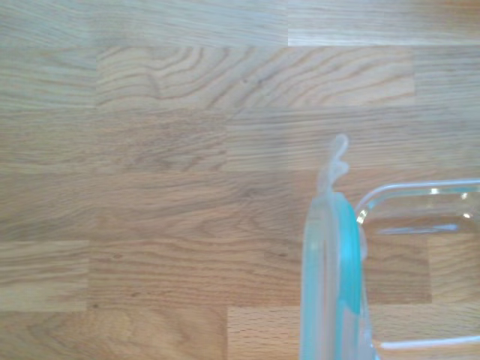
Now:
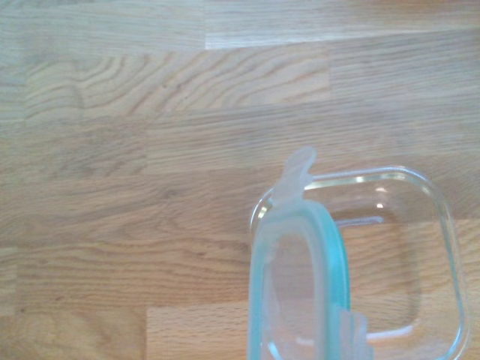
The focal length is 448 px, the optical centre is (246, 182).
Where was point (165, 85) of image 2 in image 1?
[246, 80]
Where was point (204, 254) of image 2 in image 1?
[286, 255]
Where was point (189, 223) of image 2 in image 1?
[270, 223]
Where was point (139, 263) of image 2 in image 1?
[219, 262]
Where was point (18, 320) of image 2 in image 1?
[90, 318]
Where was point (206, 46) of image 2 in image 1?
[289, 42]
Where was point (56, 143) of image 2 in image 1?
[132, 133]
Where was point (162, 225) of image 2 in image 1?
[242, 224]
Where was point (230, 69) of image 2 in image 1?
[313, 67]
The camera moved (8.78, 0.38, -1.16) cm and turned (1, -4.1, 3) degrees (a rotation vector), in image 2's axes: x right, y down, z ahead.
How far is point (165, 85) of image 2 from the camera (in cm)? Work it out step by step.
Same point in image 1: (246, 80)
Lens distortion: small
Without the rotation = (246, 80) rotated by (-1, 4.1, -3) degrees = (273, 87)
Shift in x = 273 - 165 = 108 px
Pixels from centre = 273 - 246 = 27 px
Depth = (focal length * move right - pixels from centre * move ahead) / shift = (448 * 8.78 - 27 * (-1.16)) / 108 = (3933.44 - (-31.32)) / 108 = 3964.76 / 108 = 36.7 cm
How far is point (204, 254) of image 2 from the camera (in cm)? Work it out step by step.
Same point in image 1: (286, 255)
Lens distortion: small
Without the rotation = (286, 255) rotated by (-1, 4.1, -3) degrees = (323, 261)
Shift in x = 323 - 204 = 119 px
Pixels from centre = 323 - 246 = 77 px
Depth = (focal length * move right - pixels from centre * move ahead) / shift = (448 * 8.78 - 77 * (-1.16)) / 119 = (3933.44 - (-89.32)) / 119 = 4022.76 / 119 = 33.8 cm
